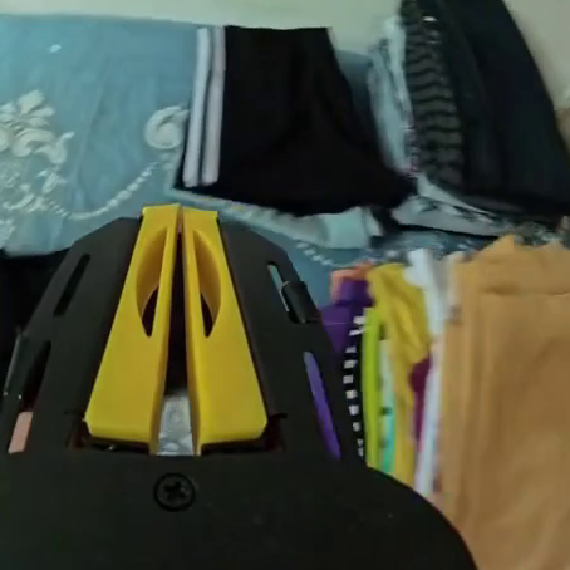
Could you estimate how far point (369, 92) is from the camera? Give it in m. I'd say 0.602m.
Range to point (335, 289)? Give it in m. Roughly 0.474m from the viewpoint.
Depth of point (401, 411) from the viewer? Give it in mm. Around 339mm.
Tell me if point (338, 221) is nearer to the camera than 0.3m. no
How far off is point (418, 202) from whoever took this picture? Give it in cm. Roughly 50.7cm from the viewpoint.
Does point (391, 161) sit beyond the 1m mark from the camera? no
